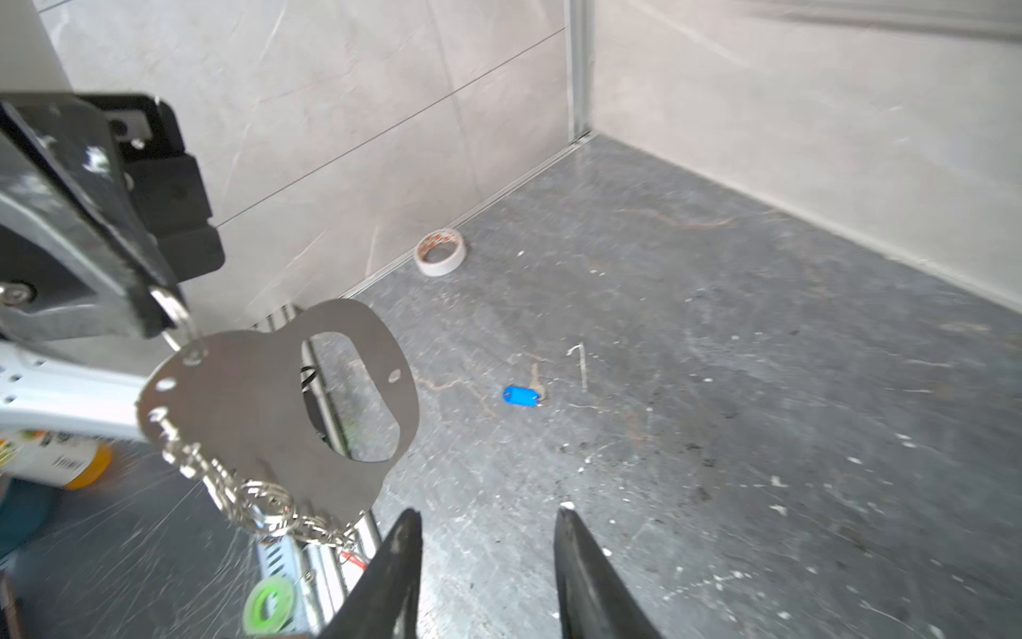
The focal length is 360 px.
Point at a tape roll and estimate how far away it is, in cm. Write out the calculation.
Position in the image: (445, 236)
Edge pixels: (417, 264), (463, 241)
Size in pixels = √((463 − 417)² + (264 − 241)²) = 51 px
Real size ≈ 9.2 cm
Distance = focal length × real size / size in pixels = 360 × 9.2 / 51 = 64.9 cm
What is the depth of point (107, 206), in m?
0.10
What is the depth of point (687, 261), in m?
0.53
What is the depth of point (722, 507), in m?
0.35
